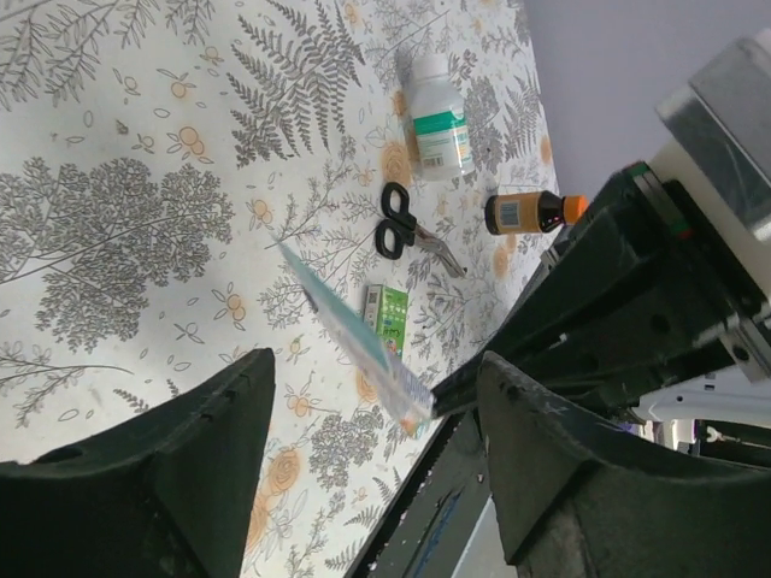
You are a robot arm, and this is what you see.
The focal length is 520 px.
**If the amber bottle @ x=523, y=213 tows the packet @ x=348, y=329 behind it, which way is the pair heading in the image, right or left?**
right

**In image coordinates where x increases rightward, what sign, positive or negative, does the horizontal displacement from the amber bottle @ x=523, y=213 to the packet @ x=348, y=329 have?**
negative

